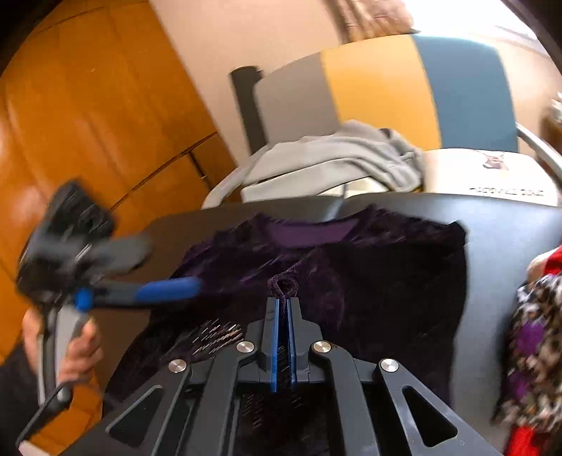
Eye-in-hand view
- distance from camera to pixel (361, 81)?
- 25.0 in
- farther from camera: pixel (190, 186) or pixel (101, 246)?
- Pixel (190, 186)
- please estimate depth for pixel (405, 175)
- 22.6 in
